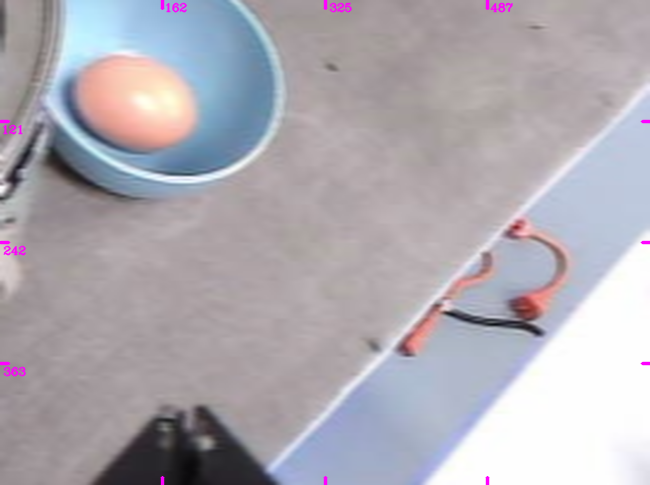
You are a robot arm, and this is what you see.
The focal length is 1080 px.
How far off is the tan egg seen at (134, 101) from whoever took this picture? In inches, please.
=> 19.7 in
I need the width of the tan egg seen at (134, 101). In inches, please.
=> 2.4 in
